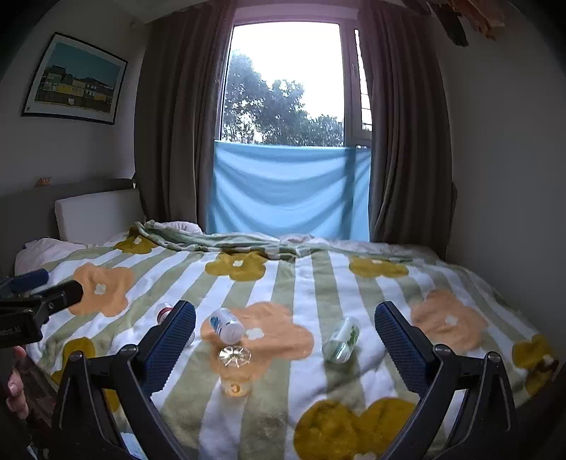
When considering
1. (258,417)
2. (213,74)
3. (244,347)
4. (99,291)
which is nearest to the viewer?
(258,417)

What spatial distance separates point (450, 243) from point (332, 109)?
1175 mm

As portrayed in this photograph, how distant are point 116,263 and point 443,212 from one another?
5.703 feet

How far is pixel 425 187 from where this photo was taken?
1.090 meters

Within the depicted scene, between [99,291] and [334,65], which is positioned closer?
[99,291]

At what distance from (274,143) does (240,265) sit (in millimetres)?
884

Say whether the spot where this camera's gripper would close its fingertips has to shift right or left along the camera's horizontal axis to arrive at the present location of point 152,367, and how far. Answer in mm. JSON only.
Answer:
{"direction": "left", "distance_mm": 55}

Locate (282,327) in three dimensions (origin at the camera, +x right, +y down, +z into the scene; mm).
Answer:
(-2, 217, 512)

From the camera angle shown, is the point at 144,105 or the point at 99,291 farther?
the point at 144,105

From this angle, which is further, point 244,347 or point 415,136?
point 415,136

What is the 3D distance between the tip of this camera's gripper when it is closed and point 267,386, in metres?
0.310

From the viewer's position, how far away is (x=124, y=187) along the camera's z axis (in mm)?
1103

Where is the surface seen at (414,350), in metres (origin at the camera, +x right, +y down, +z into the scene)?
(0.055, 0.047, 0.071)

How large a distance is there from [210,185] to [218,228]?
11.68 inches

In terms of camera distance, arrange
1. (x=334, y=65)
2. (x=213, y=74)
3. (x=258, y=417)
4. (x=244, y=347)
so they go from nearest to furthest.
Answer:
(x=258, y=417), (x=244, y=347), (x=213, y=74), (x=334, y=65)

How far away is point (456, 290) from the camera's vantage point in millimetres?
569

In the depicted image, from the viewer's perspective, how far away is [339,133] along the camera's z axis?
128.9cm

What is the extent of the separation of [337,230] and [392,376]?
112.3cm

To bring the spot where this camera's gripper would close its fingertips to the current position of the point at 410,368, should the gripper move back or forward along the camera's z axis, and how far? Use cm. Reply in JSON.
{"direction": "back", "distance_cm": 5.8}

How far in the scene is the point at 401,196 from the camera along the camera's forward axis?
1140 mm

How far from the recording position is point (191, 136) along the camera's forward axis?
1.092 m

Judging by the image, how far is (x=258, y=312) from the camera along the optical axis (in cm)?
57.0

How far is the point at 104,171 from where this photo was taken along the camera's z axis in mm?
939

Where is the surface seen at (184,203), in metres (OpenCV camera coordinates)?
(-0.594, -0.222, 1.204)

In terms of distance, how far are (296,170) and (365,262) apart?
768 mm

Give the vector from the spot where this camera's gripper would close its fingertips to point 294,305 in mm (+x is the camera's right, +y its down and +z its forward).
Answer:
(32, 153, 480)

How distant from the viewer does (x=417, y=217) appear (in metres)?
1.161
